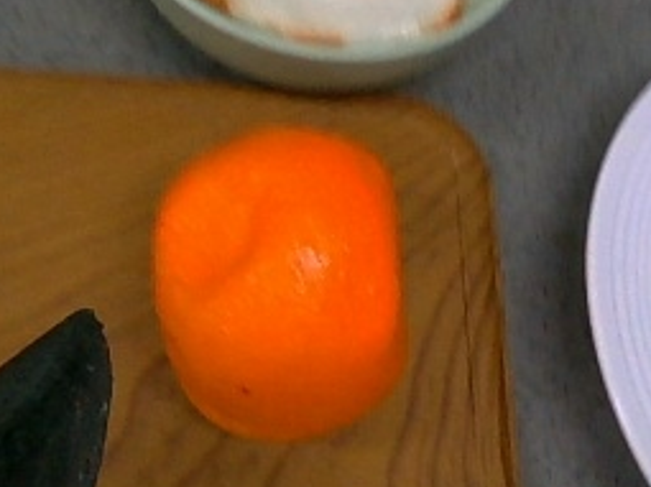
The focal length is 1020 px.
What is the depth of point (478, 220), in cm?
31.2
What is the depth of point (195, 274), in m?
0.222
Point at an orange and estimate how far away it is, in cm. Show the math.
Location: (276, 228)
Edges: (267, 128), (288, 441)
Size in the image = sqrt((288 - 267)^2 + (441 - 128)^2) = 314 px
Actual size: about 7.3 cm
Depth = focal length * actual size / size in the image = 1020 * 7.3 / 314 = 23.7 cm
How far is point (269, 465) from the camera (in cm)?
26.3
